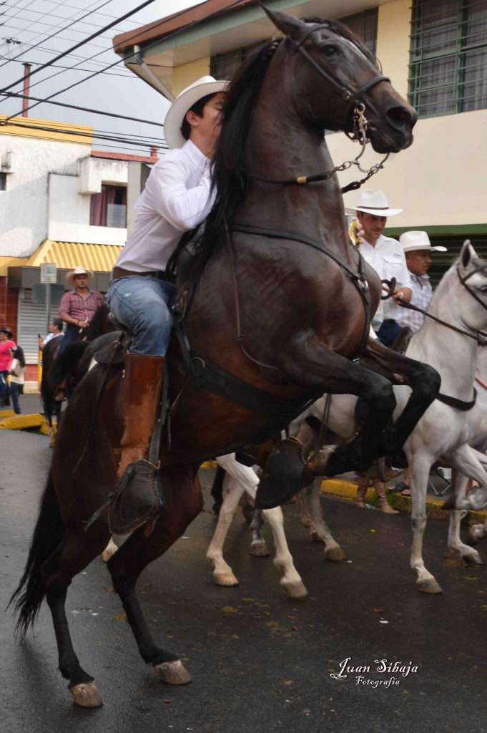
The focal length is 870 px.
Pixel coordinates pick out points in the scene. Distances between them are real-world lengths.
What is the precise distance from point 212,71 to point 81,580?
13756 millimetres

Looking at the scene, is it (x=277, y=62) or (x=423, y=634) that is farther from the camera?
(x=423, y=634)

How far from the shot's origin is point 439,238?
559 inches

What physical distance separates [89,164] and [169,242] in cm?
3015

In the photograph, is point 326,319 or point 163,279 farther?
point 163,279

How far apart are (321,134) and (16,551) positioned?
4.47m

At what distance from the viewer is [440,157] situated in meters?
14.0

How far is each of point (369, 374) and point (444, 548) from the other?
15.4 feet

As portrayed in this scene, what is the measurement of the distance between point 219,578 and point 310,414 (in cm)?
184

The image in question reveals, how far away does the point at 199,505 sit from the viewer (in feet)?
14.5

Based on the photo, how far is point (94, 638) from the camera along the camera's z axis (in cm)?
507

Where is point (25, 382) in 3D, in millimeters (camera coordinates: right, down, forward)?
(-7384, 545, 29375)

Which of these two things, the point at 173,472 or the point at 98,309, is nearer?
the point at 173,472

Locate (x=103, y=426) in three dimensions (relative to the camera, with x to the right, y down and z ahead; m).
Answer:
(-0.71, 0.31, 4.40)

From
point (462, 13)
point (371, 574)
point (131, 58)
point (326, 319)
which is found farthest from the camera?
point (131, 58)

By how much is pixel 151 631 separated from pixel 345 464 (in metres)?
2.08

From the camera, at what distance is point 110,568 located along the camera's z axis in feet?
15.0

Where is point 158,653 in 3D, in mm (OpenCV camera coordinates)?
(-436, 1466, 4441)

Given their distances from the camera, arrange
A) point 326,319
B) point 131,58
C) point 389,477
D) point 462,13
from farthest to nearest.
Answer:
1. point 131,58
2. point 462,13
3. point 389,477
4. point 326,319

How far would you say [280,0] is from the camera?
48.6ft

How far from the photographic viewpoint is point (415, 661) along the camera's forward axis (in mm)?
4918

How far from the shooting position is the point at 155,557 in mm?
4527

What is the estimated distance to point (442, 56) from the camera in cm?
1409
